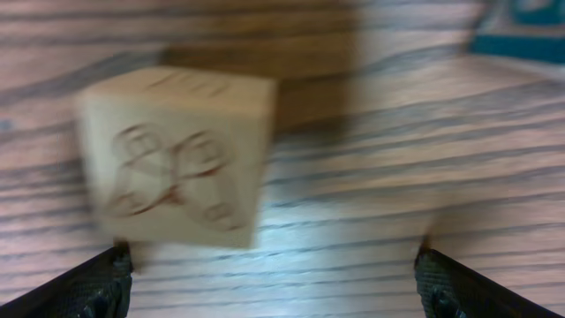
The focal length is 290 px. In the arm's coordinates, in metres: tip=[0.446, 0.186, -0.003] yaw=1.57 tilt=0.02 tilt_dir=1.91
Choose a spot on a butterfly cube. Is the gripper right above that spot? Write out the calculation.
Butterfly cube: at (175, 122)
Where the gripper would land: (279, 258)
Gap right in the picture ≈ -0.017 m
Gap up in the picture ≈ 0.057 m
Picture right, in the arm's axes = (cos(yaw), sin(yaw)) = (cos(1.57), sin(1.57)) = (0.001, 1.000)
Picture up, in the arm's axes = (-sin(yaw), cos(yaw)) = (-1.000, 0.001)
Move = gap right × picture right + gap up × picture up = -0.017 × (0.001, 1.000) + 0.057 × (-1.000, 0.001) = (-0.057, -0.017) m
Goal = tip + move = (0.446, 0.186) + (-0.057, -0.017) = (0.389, 0.169) m
Distance to move = √((-0.057)² + (-0.017)²) = 0.059 m
Lined up (within 0.02 m)? 0.059 ≥ 0.02, so no
